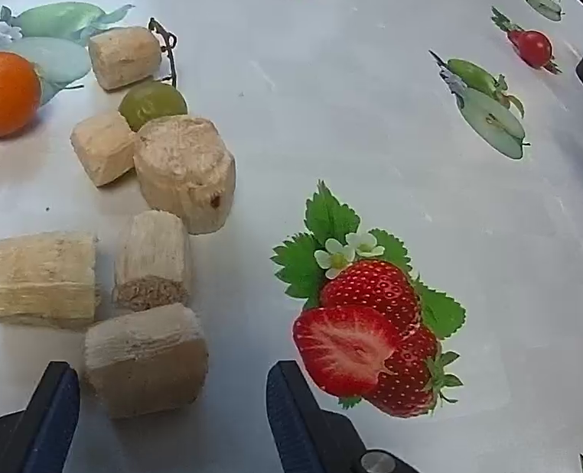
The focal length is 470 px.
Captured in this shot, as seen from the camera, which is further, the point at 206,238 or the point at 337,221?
the point at 337,221

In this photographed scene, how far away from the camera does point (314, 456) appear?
0.08m

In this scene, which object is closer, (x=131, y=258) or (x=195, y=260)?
(x=131, y=258)

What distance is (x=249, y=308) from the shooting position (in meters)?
0.16

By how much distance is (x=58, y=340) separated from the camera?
12.9 centimetres

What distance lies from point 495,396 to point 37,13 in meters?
0.29

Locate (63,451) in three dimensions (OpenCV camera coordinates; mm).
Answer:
(-49, 49, 89)

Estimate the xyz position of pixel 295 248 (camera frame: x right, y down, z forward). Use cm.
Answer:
(0.2, 0.4, 17.6)

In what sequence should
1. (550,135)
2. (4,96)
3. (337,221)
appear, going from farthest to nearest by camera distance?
(550,135) → (337,221) → (4,96)

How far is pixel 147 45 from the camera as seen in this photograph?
7.19 inches

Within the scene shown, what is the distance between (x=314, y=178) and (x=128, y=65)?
9.2 cm

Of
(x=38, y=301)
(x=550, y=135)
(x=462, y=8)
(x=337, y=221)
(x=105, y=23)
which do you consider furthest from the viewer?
(x=462, y=8)

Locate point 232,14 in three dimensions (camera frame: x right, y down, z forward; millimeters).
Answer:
(-29, -129, 251)

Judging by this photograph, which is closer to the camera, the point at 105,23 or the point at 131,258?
the point at 131,258

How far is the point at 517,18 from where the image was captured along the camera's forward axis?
42.9 centimetres

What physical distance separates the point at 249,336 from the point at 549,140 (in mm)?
267

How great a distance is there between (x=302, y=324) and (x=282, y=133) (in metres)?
0.09

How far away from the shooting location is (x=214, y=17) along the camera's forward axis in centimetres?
24.4

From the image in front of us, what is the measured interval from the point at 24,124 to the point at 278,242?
11.0cm

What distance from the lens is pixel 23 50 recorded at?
0.627ft

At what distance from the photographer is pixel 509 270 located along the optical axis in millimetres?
210

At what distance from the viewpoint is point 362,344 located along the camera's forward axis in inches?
6.43

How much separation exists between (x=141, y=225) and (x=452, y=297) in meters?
0.13
